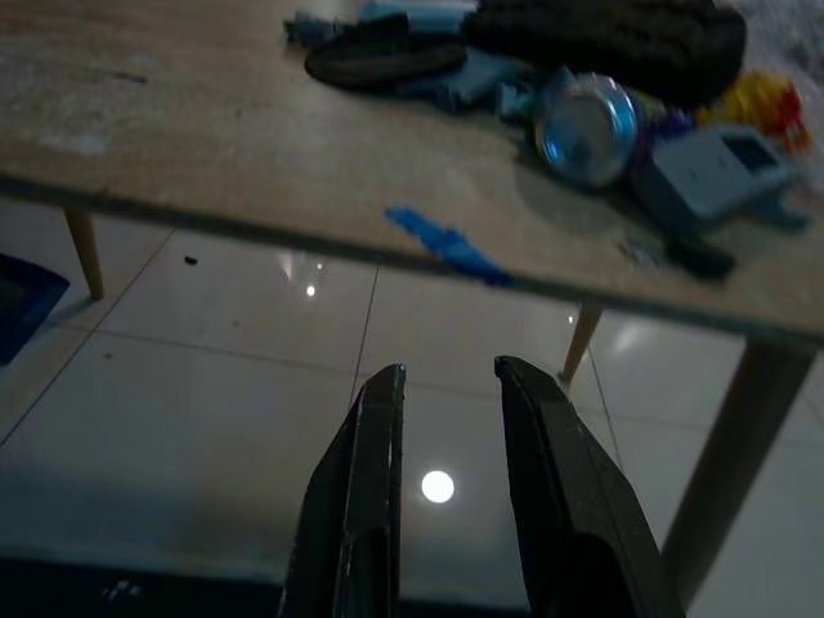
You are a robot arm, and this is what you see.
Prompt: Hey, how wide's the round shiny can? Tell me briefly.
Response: Something like 7 cm.

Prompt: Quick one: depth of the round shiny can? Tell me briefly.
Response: About 32 cm.

